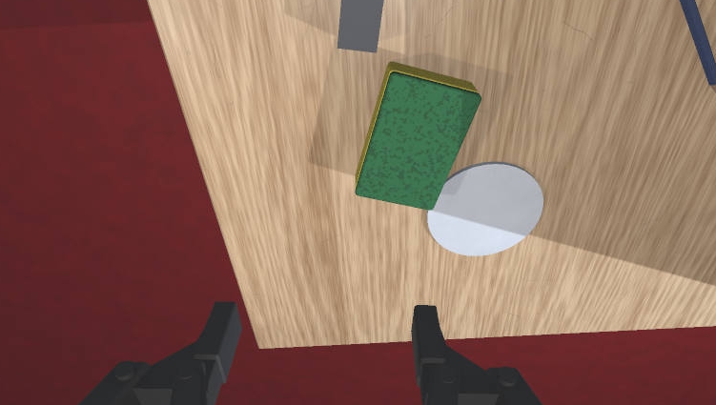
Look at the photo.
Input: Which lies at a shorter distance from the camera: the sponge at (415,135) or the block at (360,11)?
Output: block
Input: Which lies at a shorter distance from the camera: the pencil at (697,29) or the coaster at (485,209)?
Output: pencil
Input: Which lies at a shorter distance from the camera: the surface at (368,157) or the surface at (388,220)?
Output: surface at (368,157)
